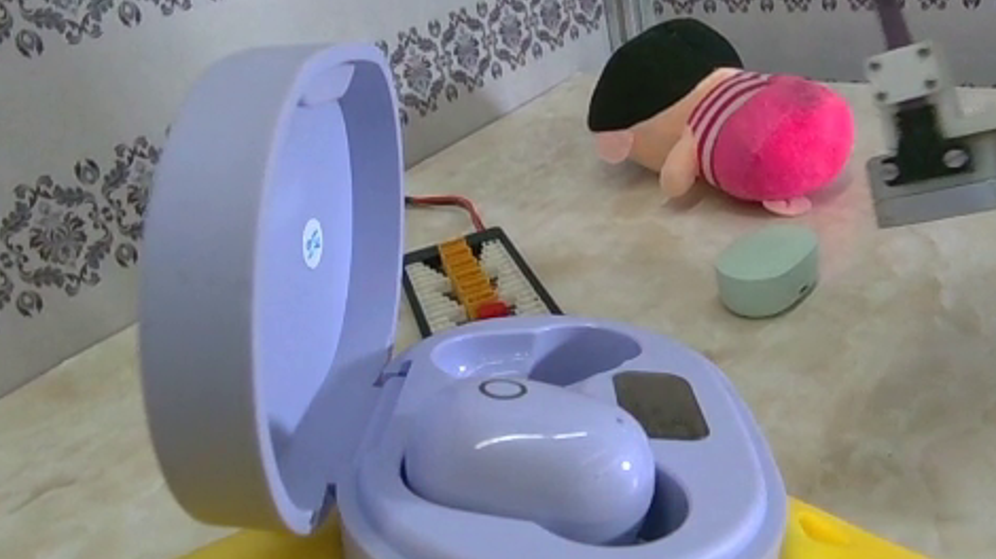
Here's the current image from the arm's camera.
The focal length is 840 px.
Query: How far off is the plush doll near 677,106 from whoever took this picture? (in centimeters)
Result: Estimated at 52.6 cm.
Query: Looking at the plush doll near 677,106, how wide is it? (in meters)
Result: About 0.082 m.
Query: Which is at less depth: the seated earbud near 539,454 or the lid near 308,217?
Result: It's the seated earbud.
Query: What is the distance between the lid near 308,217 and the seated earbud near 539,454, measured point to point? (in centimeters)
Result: Just about 4.3 cm.
